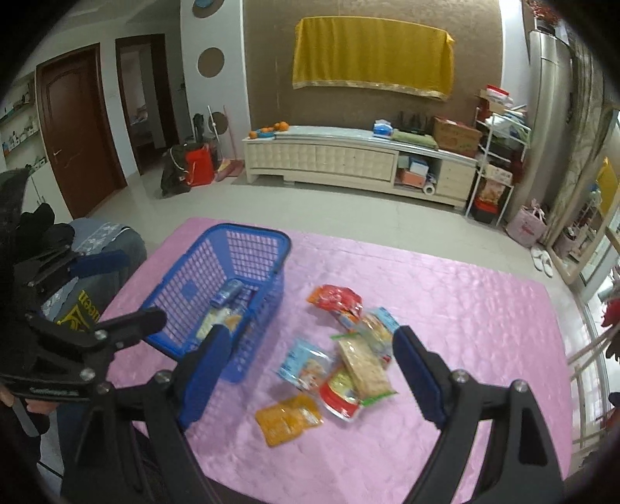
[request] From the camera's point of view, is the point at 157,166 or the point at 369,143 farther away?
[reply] point at 157,166
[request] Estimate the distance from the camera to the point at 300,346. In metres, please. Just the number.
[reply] 0.35
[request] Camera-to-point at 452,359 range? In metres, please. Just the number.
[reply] 0.34
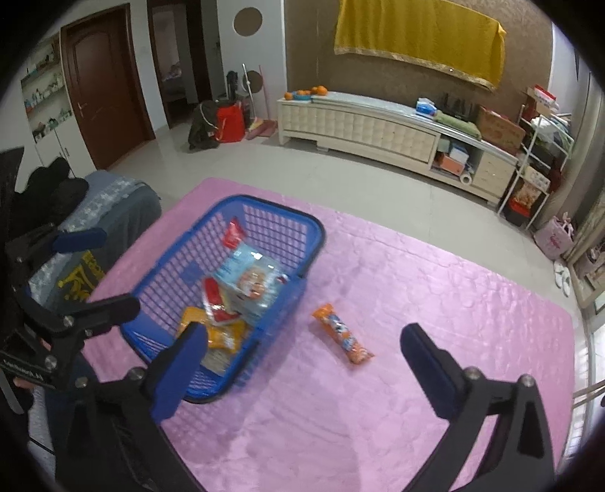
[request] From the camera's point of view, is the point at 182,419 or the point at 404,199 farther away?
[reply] point at 404,199
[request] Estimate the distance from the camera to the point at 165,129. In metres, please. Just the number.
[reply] 2.18
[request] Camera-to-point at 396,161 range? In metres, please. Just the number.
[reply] 1.34
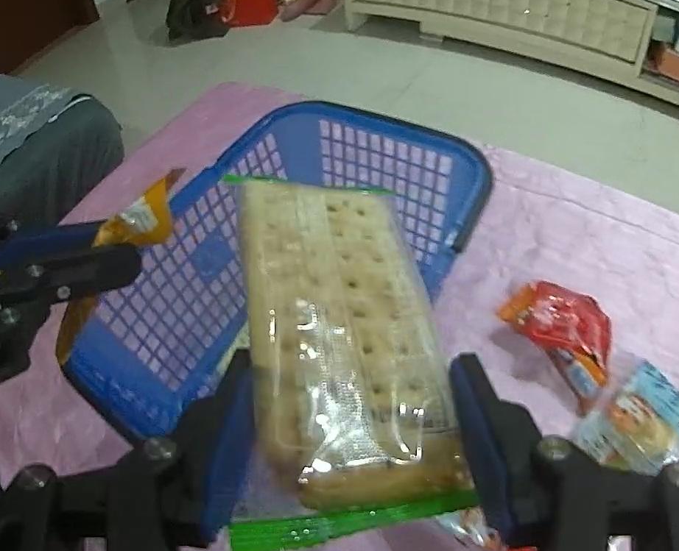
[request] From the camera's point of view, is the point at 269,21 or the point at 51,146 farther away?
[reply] point at 269,21
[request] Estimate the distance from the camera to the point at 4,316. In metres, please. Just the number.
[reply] 0.10
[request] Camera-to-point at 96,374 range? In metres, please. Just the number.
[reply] 0.22
